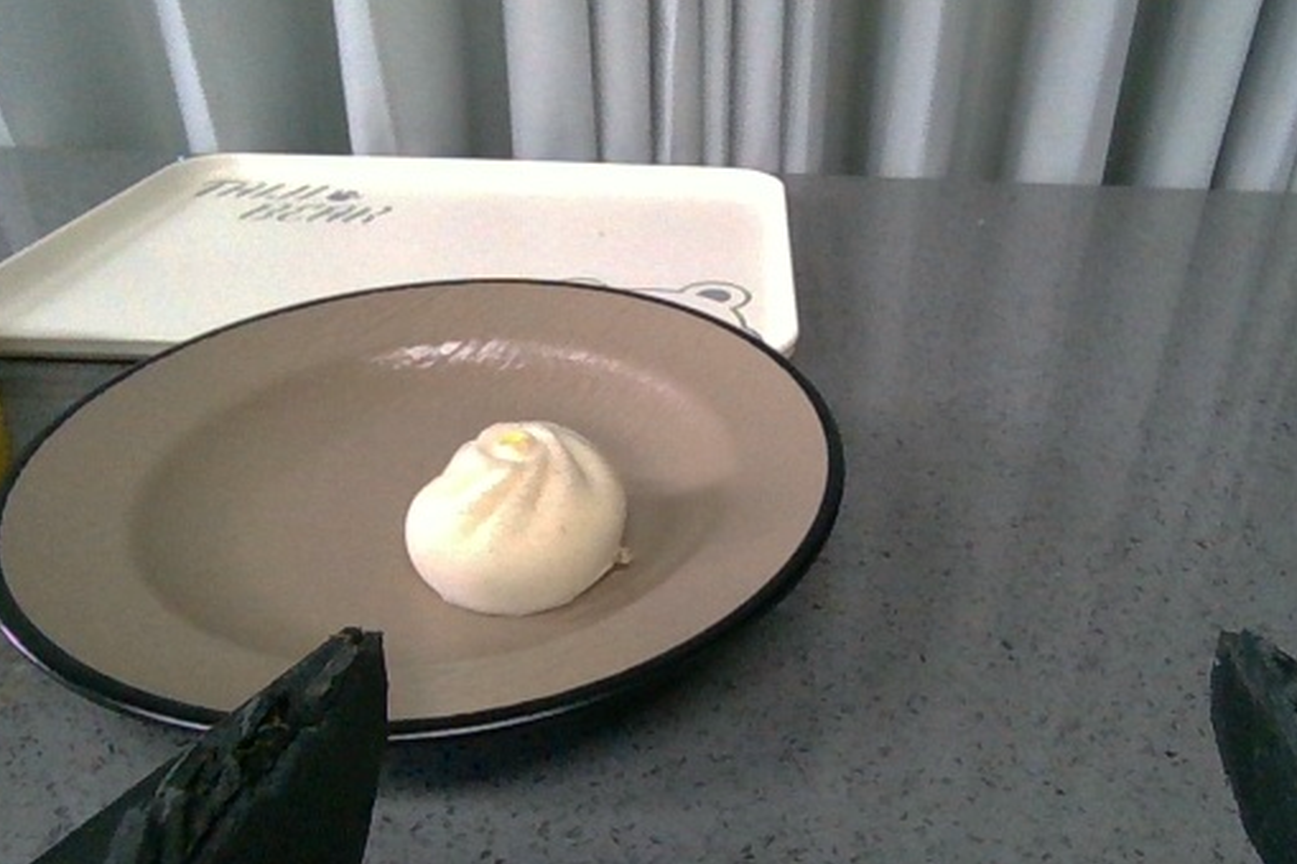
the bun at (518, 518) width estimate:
5.5 cm
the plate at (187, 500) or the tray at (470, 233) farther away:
the tray
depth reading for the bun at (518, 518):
24.6 cm
